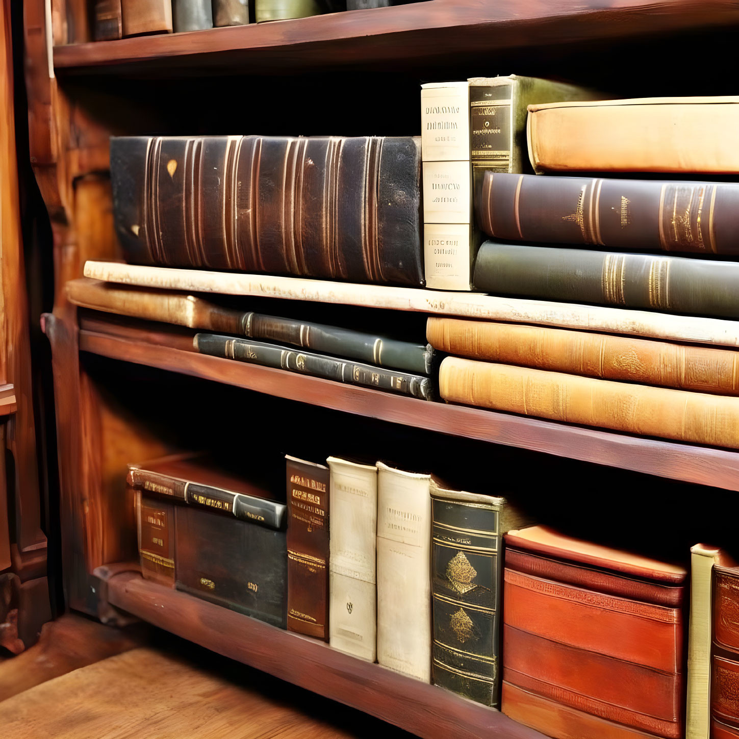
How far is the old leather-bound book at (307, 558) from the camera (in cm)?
125.5
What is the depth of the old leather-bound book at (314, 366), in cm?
118.8
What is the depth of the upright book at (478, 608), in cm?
108.3
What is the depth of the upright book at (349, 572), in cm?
120.0
